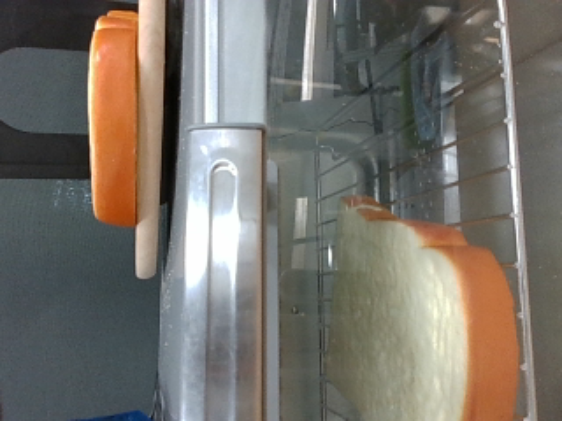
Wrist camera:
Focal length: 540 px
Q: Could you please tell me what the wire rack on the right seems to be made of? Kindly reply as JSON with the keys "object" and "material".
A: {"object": "wire rack", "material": "metal"}
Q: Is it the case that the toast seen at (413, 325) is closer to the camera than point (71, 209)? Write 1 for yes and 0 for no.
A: 1
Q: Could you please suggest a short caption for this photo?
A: Bread slices at a toaster oven
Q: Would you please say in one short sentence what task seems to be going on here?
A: Slices of bread seem to be being placed in or taken out of a toaster oven.
